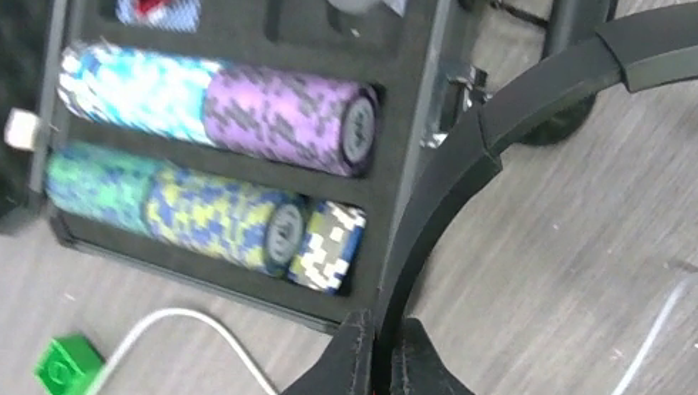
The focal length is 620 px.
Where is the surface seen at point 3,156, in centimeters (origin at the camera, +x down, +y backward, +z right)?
(-2.2, -35.8, -19.1)

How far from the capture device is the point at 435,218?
0.108 meters

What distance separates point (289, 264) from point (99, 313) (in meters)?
0.190

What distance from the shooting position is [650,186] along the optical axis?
0.846 ft

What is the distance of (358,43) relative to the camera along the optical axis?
0.908 ft

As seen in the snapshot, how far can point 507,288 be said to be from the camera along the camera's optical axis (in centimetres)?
28.4

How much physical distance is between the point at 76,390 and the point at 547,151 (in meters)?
0.314

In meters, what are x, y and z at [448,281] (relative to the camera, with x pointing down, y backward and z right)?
(0.041, -0.297, 0.049)

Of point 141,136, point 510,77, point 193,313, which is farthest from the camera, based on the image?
point 193,313

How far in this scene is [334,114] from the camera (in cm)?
25.1

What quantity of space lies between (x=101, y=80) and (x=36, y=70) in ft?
0.234

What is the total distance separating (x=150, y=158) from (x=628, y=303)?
23.6 centimetres

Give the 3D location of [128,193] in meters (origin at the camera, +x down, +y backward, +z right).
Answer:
(-0.001, -0.301, -0.104)

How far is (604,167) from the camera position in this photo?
0.875 ft

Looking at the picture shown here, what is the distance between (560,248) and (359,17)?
0.137m

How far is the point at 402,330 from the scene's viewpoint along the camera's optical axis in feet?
0.409

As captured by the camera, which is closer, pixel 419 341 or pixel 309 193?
pixel 419 341

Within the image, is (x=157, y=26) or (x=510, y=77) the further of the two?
(x=157, y=26)

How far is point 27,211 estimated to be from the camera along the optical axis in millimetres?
351

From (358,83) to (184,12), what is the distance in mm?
106

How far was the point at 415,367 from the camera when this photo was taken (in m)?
0.103

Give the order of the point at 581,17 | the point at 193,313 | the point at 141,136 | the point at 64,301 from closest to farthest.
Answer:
the point at 581,17, the point at 141,136, the point at 193,313, the point at 64,301

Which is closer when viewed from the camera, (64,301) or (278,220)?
(278,220)
